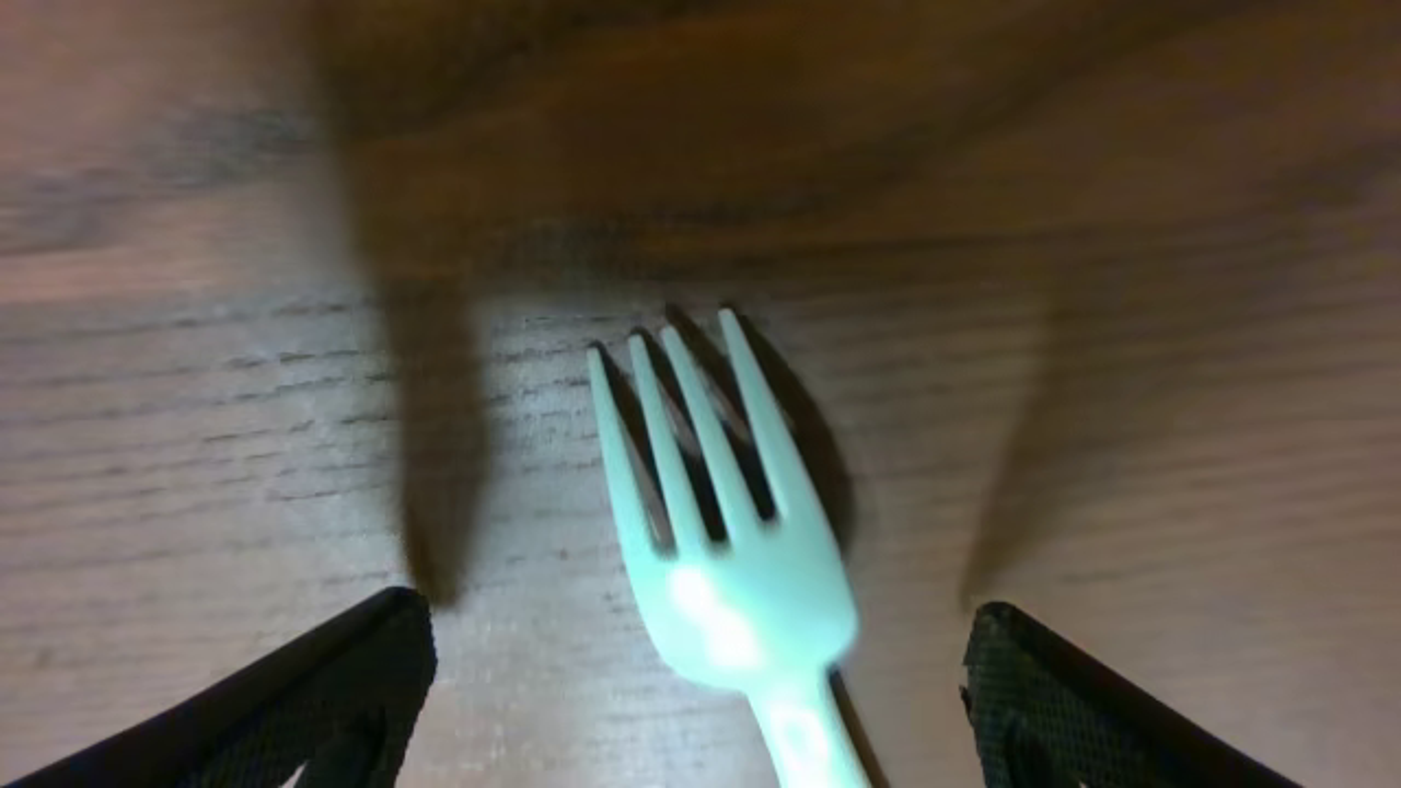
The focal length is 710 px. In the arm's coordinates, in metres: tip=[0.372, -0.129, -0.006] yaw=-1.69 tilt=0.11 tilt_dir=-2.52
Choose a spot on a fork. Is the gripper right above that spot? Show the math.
Fork: pixel (747, 605)
Going straight down, the gripper lands at: (692, 651)
Offset right in the image ≈ 0.007 m
Offset up in the image ≈ 0.013 m
Image right, in the arm's axes = (cos(yaw), sin(yaw)) = (cos(-1.69), sin(-1.69)) = (-0.119, -0.993)
Image up, in the arm's axes = (-sin(yaw), cos(yaw)) = (0.993, -0.119)
Move = offset right × image right + offset up × image up = 0.007 × (-0.119, -0.993) + 0.013 × (0.993, -0.119) = (0.012, -0.008) m
New position = tip + move = (0.372, -0.129) + (0.012, -0.008) = (0.384, -0.137) m
Length of the move = √(0.012² + (-0.008)²) = 0.014 m
Lined up (within 0.02 m)? 0.014 < 0.02, so yes
